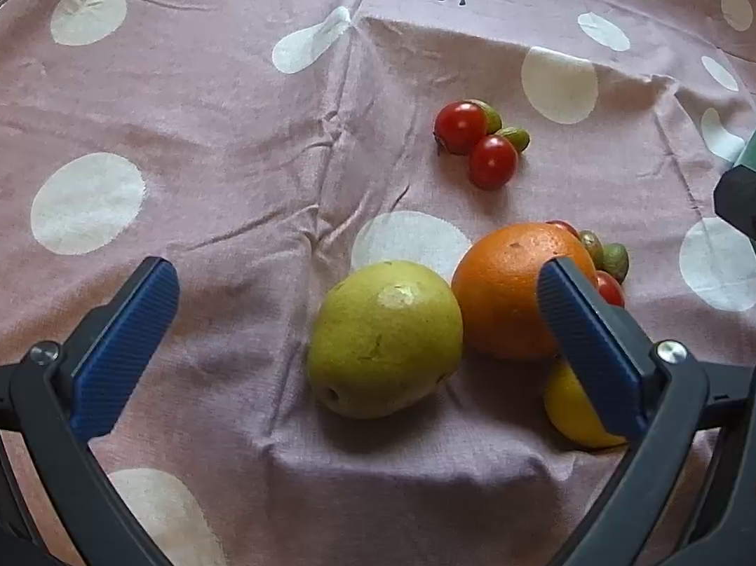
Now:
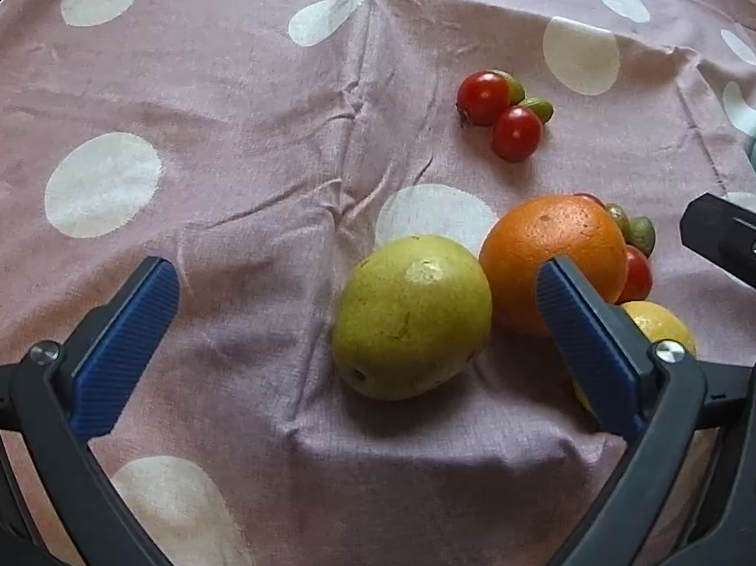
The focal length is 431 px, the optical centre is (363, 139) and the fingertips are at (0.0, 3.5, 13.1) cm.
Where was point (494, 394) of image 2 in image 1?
[465, 413]
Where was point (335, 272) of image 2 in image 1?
[311, 295]
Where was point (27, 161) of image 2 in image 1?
[15, 175]
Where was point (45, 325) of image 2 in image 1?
[32, 337]
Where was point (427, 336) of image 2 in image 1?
[398, 357]
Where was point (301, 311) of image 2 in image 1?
[277, 331]
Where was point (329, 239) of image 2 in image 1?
[306, 263]
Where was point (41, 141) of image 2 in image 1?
[29, 157]
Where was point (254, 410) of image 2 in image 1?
[232, 425]
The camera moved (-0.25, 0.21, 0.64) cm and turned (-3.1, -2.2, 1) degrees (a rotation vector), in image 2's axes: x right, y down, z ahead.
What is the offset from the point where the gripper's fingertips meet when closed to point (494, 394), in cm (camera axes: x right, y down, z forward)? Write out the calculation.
In image 1: (465, 413)
Lens distortion: too large to triangulate
Depth by eye ≈ 13.9 cm
Right of the camera ≈ 5.1 cm
Down from the camera ≈ 9.8 cm
Offset = (right, down, depth) - fingertips = (5.1, 9.8, 13.9) - (0.0, 3.5, 13.1) = (5.1, 6.3, 0.8) cm
Between the fingers? no
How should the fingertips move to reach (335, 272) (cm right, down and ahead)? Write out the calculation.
In image 1: (311, 295)
Lens distortion: small
Corrected for the turn = (311, 295) rotated by (3.1, 2.2, -1) degrees = (331, 269)
Disparity in x = 331 - 335 = -4 px, too small to triangulate
Depth by eye ≈ 15.9 cm
Right of the camera ≈ -1.1 cm
Down from the camera ≈ 5.1 cm
Offset = (right, down, depth) - fingertips = (-1.1, 5.1, 15.9) - (0.0, 3.5, 13.1) = (-1.1, 1.6, 2.8) cm
Between the fingers? no
